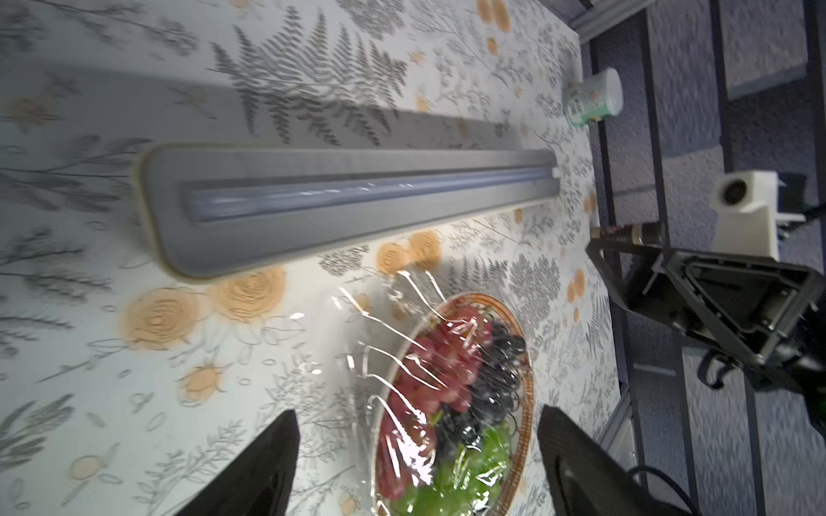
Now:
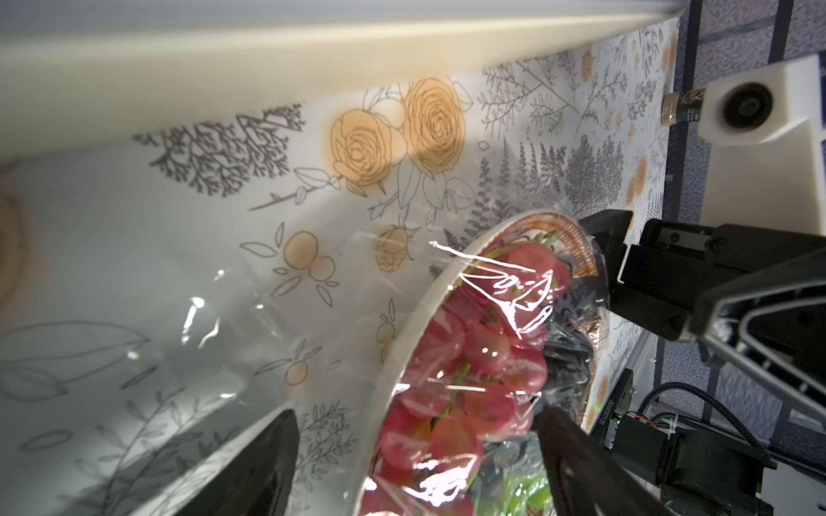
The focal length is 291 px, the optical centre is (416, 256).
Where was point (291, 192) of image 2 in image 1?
[360, 276]
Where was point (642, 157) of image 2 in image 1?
[578, 269]
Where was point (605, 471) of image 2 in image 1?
on the gripper
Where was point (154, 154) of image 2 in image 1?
[320, 259]
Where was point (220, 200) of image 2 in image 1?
[336, 277]
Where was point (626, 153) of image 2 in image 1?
[561, 266]
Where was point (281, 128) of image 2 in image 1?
[360, 251]
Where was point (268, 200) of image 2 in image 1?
[352, 279]
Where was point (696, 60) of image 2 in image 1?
[614, 205]
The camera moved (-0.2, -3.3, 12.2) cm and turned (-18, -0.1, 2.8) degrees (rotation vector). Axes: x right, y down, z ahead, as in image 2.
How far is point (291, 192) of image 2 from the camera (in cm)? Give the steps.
Match in image 1: (360, 276)
Lens distortion: small
With the camera's turn undone = (360, 276) rotated by (18, 0.1, -2.8) degrees = (358, 186)
Shift in x = 358 - 291 = 67 px
Pixels from centre = 358 - 416 = -58 px
Depth = (focal length · move right - pixels from centre · move ahead) / shift = (291 · (-0.2) - (-58) · 12.2) / 67 = (-58.2 - (-707.6)) / 67 = 649.4 / 67 = 9.7 cm
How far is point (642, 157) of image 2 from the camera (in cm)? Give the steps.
Match in image 1: (578, 269)
Lens distortion: small
With the camera's turn undone = (578, 269) rotated by (18, 0.1, -2.8) degrees = (583, 167)
Shift in x = 583 - 642 = -59 px
Pixels from centre = 583 - 416 = 167 px
Depth = (focal length · move right - pixels from centre · move ahead) / shift = (291 · (-0.2) - 167 · 12.2) / (-59) = (-58.2 - 2037.4) / (-59) = -2095.6 / (-59) = 35.5 cm
